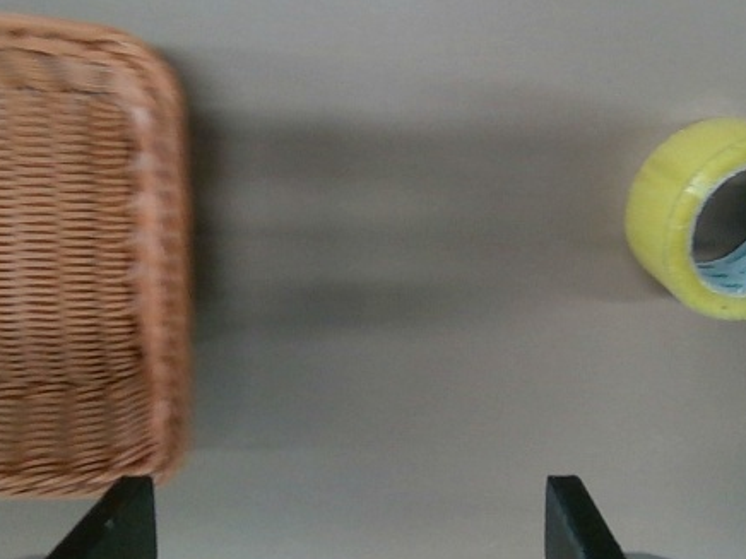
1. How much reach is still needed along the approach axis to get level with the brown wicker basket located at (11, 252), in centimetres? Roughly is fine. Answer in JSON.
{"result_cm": 20}
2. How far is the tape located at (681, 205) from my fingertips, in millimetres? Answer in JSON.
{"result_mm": 266}
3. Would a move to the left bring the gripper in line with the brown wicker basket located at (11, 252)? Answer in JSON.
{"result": true}
